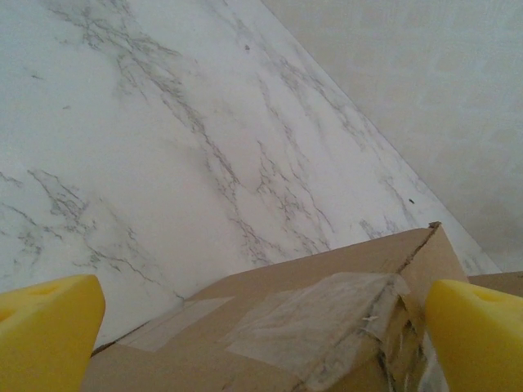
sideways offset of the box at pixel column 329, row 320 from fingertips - 2 centimetres right
